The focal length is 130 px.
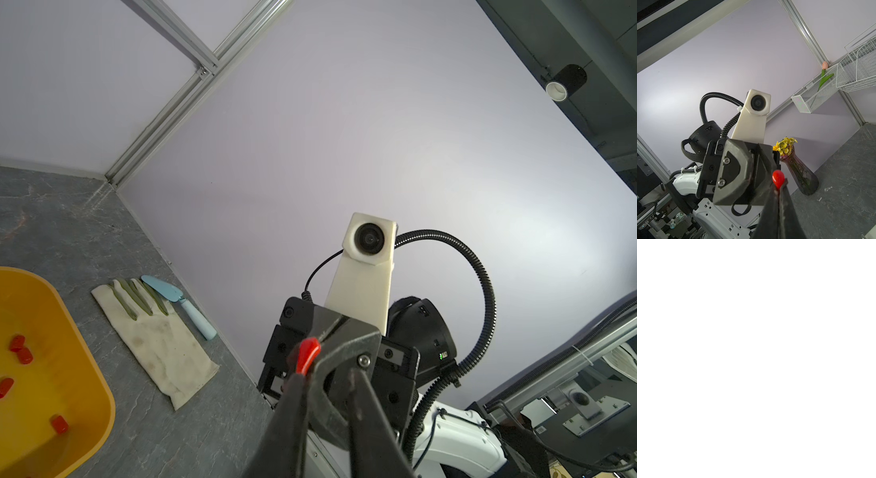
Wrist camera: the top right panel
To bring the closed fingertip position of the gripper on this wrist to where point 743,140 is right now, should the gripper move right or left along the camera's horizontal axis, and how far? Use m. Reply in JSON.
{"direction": "left", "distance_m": 0.030}

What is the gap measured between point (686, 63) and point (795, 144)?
2.295ft

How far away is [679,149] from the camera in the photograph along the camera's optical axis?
753mm

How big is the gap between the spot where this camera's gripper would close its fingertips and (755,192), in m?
0.057

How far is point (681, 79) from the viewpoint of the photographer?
0.742 metres

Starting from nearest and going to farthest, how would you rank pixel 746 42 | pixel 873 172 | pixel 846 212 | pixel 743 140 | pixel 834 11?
pixel 743 140, pixel 846 212, pixel 873 172, pixel 834 11, pixel 746 42

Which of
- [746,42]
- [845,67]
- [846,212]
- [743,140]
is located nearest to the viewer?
[743,140]

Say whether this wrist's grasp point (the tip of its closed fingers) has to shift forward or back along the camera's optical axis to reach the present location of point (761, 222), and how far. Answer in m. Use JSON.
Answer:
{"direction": "back", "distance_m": 0.031}

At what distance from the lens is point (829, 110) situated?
0.751 meters

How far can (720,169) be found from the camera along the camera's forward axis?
0.153 m

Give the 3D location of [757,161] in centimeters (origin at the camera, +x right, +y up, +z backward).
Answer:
(0.2, -4.6, -16.1)

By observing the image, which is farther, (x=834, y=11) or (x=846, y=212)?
(x=834, y=11)

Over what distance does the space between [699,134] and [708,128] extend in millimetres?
15

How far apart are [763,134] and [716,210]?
0.405m

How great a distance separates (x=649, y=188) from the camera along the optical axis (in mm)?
812

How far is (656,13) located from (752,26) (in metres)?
1.588

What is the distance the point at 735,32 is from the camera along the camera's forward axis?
2.416 feet

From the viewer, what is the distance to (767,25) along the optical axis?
737mm

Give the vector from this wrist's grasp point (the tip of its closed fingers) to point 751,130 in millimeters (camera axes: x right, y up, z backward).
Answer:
(-21, 36, -74)

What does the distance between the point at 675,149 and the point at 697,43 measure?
514mm

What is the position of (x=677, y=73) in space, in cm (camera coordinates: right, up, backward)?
(-39.0, 21.6, -74.1)

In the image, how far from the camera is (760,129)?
17.1 centimetres

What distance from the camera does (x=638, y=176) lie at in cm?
79.8

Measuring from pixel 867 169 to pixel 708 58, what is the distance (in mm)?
881

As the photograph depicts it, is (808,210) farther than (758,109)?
Yes

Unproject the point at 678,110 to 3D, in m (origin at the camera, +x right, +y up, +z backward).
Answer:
(-0.383, 0.041, -0.748)

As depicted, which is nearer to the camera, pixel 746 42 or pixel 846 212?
pixel 846 212
